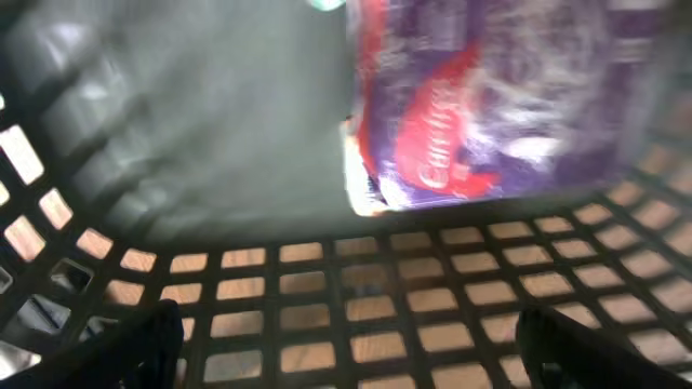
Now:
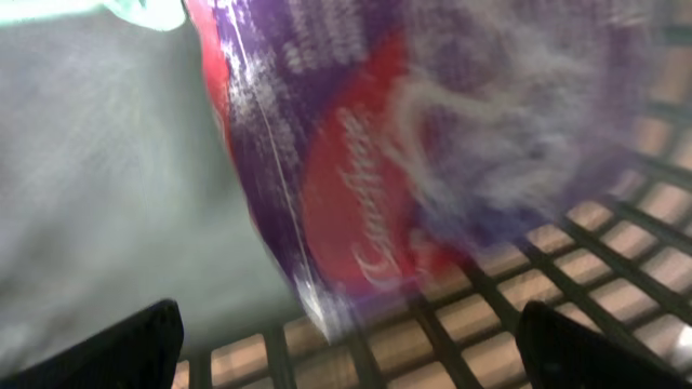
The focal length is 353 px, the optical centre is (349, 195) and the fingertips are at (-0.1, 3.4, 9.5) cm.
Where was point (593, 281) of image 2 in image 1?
[579, 258]
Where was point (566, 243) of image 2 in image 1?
[564, 230]
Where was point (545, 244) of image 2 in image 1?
[549, 228]
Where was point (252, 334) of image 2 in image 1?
[311, 242]
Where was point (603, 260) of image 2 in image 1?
[592, 248]
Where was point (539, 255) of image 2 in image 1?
[541, 232]
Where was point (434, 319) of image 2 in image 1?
[449, 260]
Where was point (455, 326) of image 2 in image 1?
[464, 269]
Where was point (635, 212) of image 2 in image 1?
[629, 217]
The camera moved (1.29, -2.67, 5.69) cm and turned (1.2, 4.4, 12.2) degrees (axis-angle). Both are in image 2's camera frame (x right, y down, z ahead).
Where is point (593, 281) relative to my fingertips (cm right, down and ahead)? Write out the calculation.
In image 1: (579, 258)
Lens distortion: small
Without the rotation = (579, 258) rotated by (-1.2, -4.4, -12.2) degrees = (551, 217)
Shift in y = 217 - 281 = -64 px
Pixels from centre = 217 - 195 = 22 px
Depth = (focal length * move down - pixels from centre * move ahead) / shift = (353 * (-2.67) - 22 * 5.69) / (-64) = (-942.51 - 125.18) / (-64) = -1067.69 / (-64) = 16.7 cm
Right of the camera ≈ 11.7 cm
Down from the camera ≈ 4.2 cm
From the fingertips = (right, down, depth) - fingertips = (11.7, 4.2, 16.7) - (-0.1, 3.4, 9.5) = (11.8, 0.8, 7.2) cm
Between the fingers? no
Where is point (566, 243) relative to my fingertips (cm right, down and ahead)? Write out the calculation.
In image 1: (564, 230)
Lens distortion: small
Without the rotation = (564, 230) rotated by (-1.2, -4.4, -12.2) degrees = (532, 194)
Shift in y = 194 - 243 = -49 px
Pixels from centre = 194 - 195 = -1 px
Depth = (focal length * move down - pixels from centre * move ahead) / shift = (353 * (-2.67) - (-1) * 5.69) / (-49) = (-942.51 - (-5.69)) / (-49) = -936.82 / (-49) = 19.1 cm
Right of the camera ≈ 11.9 cm
Down from the camera ≈ 2.7 cm
From the fingertips = (right, down, depth) - fingertips = (11.9, 2.7, 19.1) - (-0.1, 3.4, 9.5) = (12.0, -0.7, 9.6) cm
Between the fingers? no
